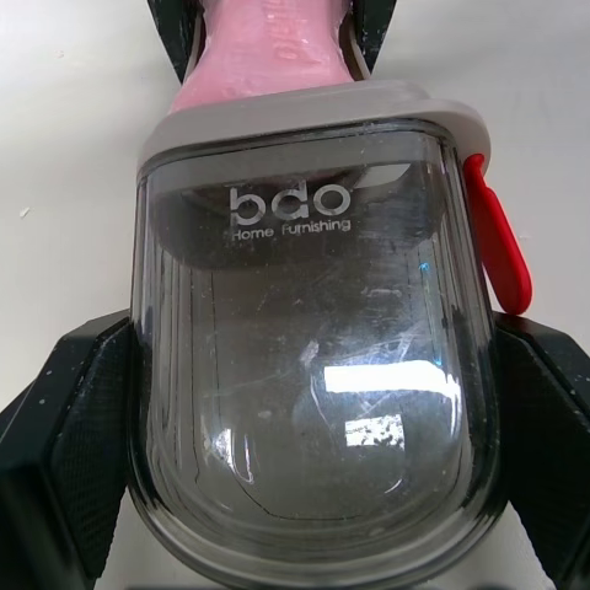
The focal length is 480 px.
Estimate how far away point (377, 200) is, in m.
0.085
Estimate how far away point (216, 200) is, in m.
0.089
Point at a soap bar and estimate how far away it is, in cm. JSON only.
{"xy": [267, 46], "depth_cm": 11.3}
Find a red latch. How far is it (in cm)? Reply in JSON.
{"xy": [499, 252], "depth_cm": 8.9}
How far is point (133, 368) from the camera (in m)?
0.087
